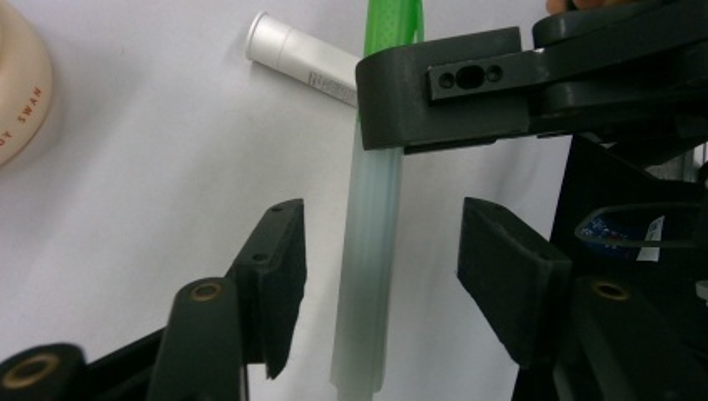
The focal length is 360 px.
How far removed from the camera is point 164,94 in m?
0.193

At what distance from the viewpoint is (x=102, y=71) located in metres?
0.191

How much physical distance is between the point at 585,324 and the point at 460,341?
139 millimetres

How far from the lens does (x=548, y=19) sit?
0.072 metres

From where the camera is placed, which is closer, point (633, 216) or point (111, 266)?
point (111, 266)

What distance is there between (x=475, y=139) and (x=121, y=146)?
0.176 meters

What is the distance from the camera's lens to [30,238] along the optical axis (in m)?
0.167

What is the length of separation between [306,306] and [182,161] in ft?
0.321

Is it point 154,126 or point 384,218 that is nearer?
point 384,218

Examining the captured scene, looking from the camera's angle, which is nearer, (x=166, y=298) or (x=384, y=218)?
(x=384, y=218)

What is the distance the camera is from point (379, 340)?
0.099 metres

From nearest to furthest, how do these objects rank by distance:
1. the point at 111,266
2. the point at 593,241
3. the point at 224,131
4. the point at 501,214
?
the point at 501,214
the point at 111,266
the point at 224,131
the point at 593,241

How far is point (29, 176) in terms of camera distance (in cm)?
17.3

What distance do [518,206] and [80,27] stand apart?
26.5cm

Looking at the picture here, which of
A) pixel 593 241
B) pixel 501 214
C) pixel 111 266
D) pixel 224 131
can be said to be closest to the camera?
pixel 501 214

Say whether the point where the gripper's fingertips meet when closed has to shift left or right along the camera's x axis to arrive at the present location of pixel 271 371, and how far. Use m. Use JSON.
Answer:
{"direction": "left", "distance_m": 0.028}

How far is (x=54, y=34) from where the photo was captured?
0.627 ft

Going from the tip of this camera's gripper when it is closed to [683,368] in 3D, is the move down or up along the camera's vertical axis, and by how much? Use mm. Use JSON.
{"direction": "down", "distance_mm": 17}

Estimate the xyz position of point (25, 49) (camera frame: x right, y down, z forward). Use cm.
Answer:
(-14.3, -6.6, 15.8)

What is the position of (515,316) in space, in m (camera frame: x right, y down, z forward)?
(0.035, 0.025, 0.077)

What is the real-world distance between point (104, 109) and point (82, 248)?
7.2 centimetres

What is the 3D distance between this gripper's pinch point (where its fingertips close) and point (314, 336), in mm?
93

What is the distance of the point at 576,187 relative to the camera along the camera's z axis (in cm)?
22.8

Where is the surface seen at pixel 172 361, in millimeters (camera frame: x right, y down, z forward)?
(-25, 23, 51)

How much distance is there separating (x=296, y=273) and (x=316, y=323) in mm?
97

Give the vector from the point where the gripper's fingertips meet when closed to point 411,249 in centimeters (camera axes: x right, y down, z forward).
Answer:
(2.1, 2.0, 8.3)

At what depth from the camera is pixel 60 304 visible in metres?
0.163
